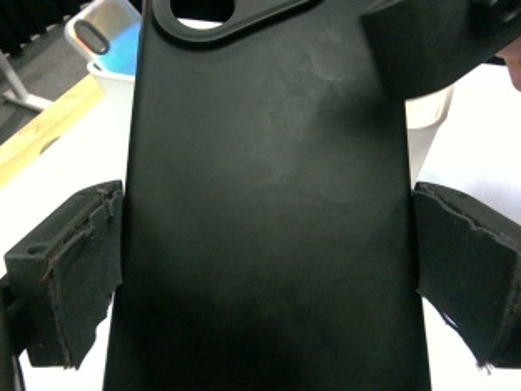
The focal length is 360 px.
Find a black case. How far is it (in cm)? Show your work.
Location: (268, 303)
Edge pixels: (127, 190), (408, 190)
Size in pixels = 408 - 127 = 281 px
Actual size ≈ 6.6 cm
Depth = focal length × actual size / size in pixels = 360 × 6.6 / 281 = 8.5 cm
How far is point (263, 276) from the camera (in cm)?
8.2
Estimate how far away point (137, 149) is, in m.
0.088
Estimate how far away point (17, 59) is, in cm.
201.5
